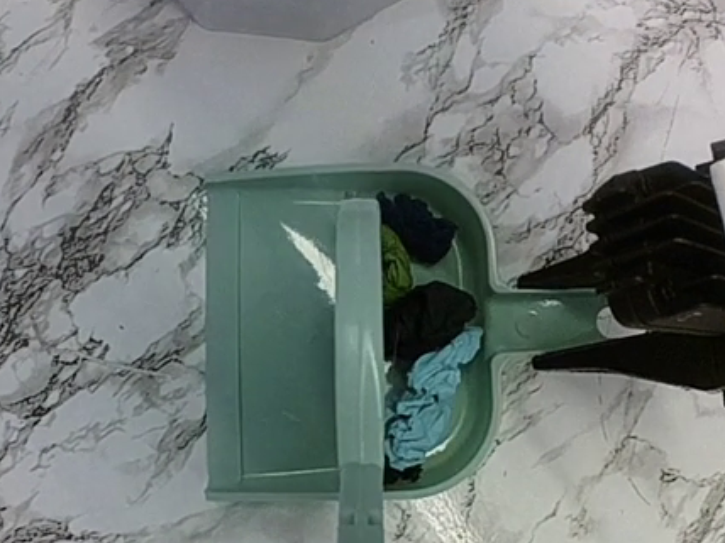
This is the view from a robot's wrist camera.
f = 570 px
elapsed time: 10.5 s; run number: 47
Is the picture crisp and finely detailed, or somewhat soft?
The picture is somewhat soft, with fine details slightly blurred.
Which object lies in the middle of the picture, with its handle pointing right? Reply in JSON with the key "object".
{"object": "dustpan"}
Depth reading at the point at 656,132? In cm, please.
30.1
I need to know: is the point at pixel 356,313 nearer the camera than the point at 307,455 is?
yes
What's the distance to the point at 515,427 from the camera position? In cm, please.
26.1
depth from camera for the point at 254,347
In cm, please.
23.3
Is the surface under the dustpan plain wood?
No, it's marble-patterned.
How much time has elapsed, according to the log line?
The elapsed time is 10.5 s.
